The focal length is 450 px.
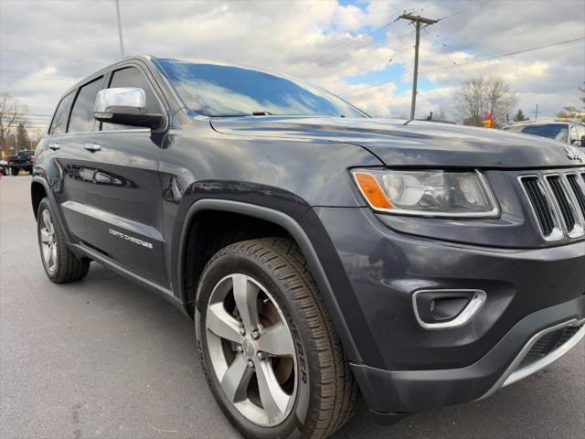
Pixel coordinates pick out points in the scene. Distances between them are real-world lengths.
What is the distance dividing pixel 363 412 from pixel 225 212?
123 centimetres

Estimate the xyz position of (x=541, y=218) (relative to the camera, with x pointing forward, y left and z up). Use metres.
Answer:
(1.58, -0.87, 0.00)

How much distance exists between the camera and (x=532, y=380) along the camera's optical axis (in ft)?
8.50

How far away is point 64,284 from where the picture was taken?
441cm

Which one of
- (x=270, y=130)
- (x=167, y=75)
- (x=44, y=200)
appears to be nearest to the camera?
(x=270, y=130)

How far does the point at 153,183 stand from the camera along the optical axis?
2439 mm

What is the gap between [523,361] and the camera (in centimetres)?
163

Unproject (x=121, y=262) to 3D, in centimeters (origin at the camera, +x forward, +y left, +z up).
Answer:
(299, 113, -29)

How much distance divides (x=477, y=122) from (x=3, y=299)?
167 feet

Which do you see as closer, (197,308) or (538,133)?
(197,308)

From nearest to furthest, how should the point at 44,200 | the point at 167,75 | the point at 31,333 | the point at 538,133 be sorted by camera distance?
the point at 167,75
the point at 31,333
the point at 44,200
the point at 538,133

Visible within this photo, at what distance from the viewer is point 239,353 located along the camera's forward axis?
6.88 ft

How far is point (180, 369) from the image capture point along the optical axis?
276cm

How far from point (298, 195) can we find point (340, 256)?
0.28 meters

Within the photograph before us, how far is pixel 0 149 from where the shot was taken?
250 ft

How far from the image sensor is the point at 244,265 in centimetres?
187

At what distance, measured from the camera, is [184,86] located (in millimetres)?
2594

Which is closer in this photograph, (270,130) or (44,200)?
(270,130)

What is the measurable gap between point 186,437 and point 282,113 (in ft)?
5.93

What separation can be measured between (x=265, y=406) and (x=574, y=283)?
1.29 metres

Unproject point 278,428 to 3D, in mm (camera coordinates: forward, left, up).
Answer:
(1869, 58, -859)

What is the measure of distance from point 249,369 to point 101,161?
1.81 meters

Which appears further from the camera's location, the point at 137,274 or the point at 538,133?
the point at 538,133
